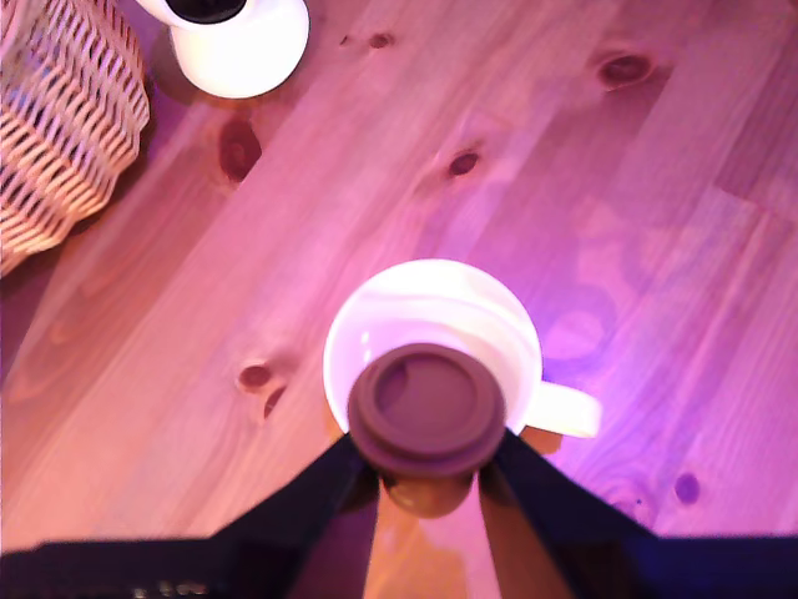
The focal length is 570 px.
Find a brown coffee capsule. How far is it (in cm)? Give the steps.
Pixel: (428, 412)
Endpoints: (372, 465), (493, 378)
Span in the image = sqrt((493 - 372)^2 + (465 - 378)^2) = 149 px
True span ≈ 2.5 cm
Distance = focal length * true span / span in the image = 570 * 2.5 / 149 = 9.6 cm
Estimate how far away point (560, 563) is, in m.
0.075
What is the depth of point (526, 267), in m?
0.298
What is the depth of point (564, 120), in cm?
32.2
